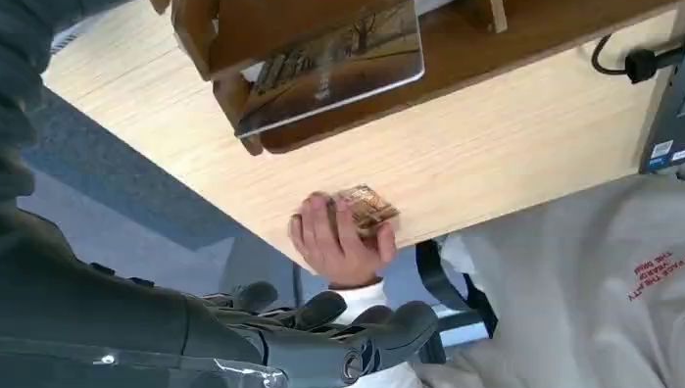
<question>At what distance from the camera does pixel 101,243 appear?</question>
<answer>76in.</answer>
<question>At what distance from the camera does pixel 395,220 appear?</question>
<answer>21in.</answer>
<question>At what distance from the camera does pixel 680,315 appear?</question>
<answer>21in.</answer>
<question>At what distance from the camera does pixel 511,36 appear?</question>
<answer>6in.</answer>
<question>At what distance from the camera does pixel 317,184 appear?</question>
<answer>17in.</answer>
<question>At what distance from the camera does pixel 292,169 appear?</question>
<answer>16in.</answer>
